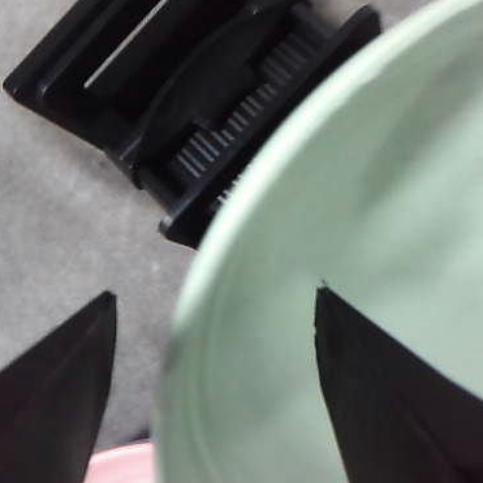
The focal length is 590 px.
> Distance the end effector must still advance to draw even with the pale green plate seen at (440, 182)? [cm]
4.2 centimeters
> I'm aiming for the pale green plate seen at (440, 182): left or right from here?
right
